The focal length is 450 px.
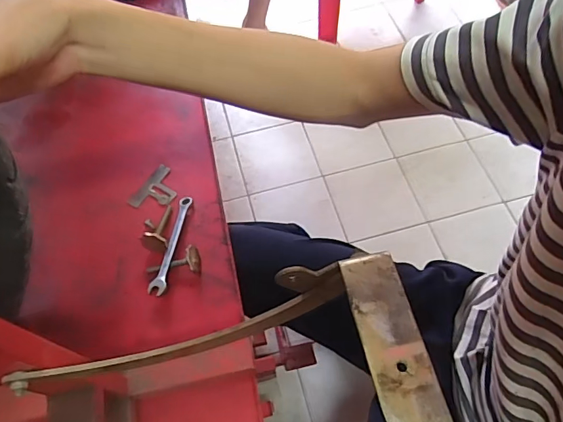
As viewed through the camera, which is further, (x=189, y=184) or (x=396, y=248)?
(x=396, y=248)

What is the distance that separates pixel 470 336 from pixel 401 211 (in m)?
0.646

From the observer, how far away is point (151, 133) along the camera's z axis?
0.642 metres

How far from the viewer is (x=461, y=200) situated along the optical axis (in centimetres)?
114.9

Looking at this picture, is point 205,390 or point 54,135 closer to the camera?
point 205,390

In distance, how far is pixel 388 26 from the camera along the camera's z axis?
1.536m

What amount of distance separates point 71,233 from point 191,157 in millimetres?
186

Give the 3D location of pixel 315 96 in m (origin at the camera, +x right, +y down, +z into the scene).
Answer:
(0.029, -0.097, 0.379)

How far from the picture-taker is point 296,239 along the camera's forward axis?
0.594 meters

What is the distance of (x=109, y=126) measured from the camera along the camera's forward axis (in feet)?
2.159

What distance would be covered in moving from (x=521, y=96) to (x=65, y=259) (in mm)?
526

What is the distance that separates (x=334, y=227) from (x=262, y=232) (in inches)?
22.60

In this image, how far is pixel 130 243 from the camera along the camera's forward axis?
568 millimetres

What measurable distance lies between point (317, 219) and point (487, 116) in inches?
32.28

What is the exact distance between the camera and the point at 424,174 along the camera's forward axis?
1180 millimetres

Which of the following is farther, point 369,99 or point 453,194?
point 453,194

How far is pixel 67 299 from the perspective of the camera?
0.530m

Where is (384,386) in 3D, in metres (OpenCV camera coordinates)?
(0.050, 0.084, 0.215)

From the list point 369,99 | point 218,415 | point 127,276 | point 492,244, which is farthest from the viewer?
point 492,244

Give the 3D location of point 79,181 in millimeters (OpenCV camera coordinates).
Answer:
(-286, -41, 635)

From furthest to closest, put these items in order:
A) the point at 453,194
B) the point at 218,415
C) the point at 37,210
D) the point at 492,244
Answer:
the point at 453,194, the point at 492,244, the point at 37,210, the point at 218,415

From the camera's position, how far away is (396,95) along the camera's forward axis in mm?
384

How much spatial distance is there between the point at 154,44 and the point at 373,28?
4.542 feet
